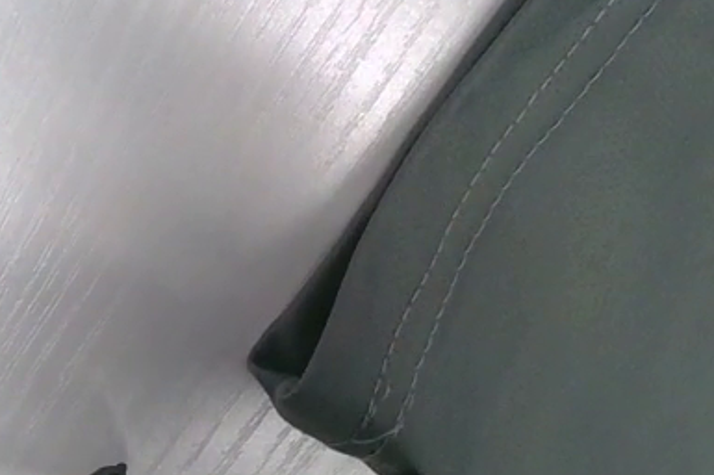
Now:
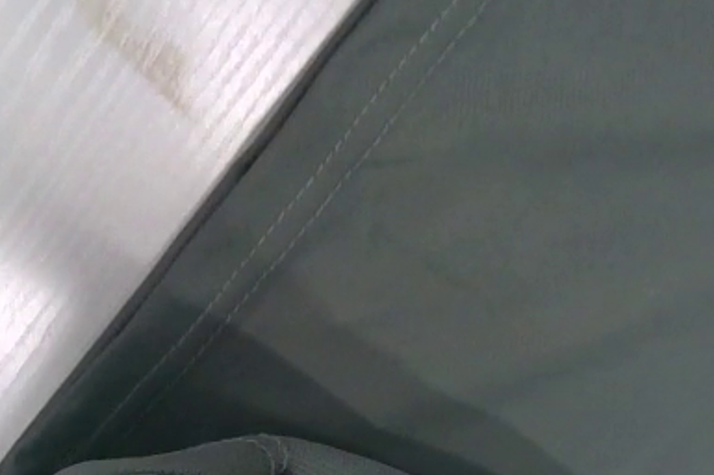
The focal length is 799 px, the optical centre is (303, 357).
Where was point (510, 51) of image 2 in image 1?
out of view
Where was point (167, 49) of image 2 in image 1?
out of view
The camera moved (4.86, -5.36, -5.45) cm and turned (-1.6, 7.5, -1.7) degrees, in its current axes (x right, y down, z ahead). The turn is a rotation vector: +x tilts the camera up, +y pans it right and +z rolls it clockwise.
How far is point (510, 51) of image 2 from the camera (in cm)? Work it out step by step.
In image 1: out of view, so can't triangulate
Estimated depth ~ 17.1 cm
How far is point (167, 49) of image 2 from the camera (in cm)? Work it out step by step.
In image 1: out of view, so can't triangulate
Estimated depth ~ 15.2 cm
